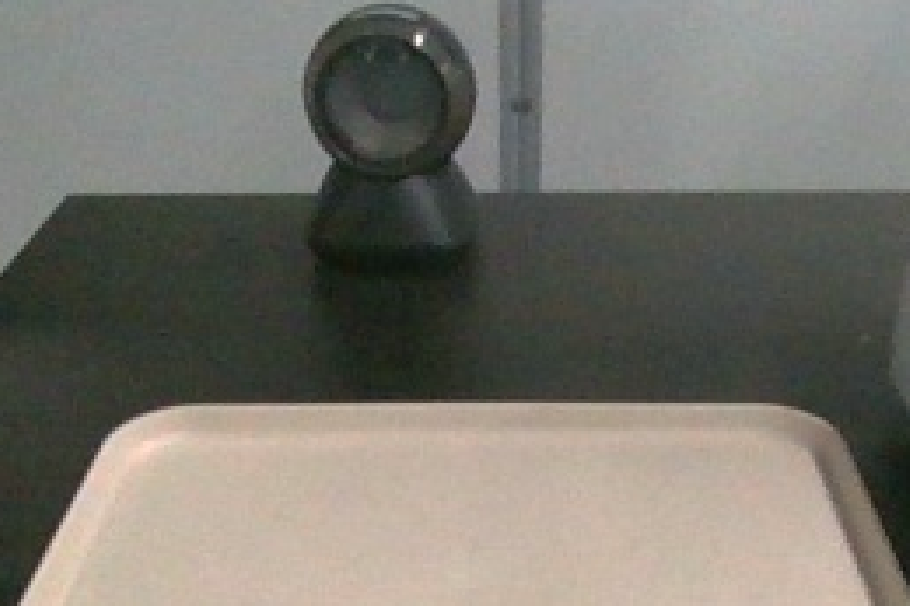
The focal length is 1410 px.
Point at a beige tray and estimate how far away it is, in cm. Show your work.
Location: (274, 583)
Edge pixels: (29, 586), (904, 586)
Size in the image = 904 − 29 = 875 px
True size ≈ 30.8 cm
Depth = focal length × true size / size in the image = 1410 × 30.8 / 875 = 49.6 cm
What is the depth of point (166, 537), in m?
0.54
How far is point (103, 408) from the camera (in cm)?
64.1
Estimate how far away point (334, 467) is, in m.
0.59
